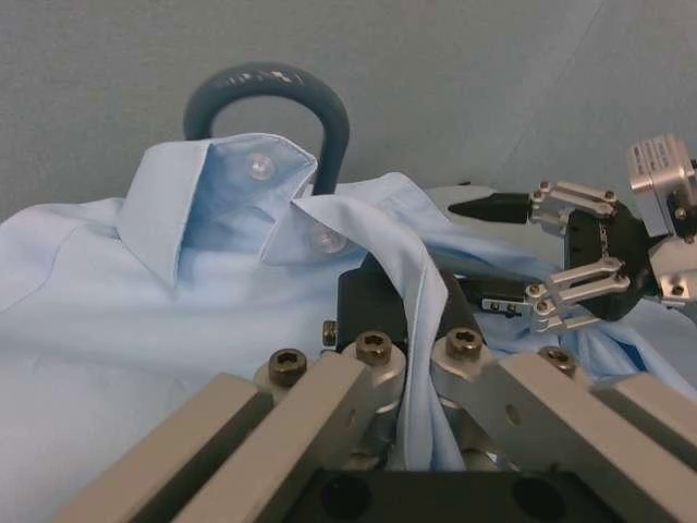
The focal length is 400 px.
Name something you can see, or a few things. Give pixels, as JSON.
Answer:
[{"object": "dark hanger", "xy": [273, 92]}]

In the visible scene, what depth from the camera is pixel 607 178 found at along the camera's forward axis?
55.0cm

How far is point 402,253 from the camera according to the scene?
16.2 cm
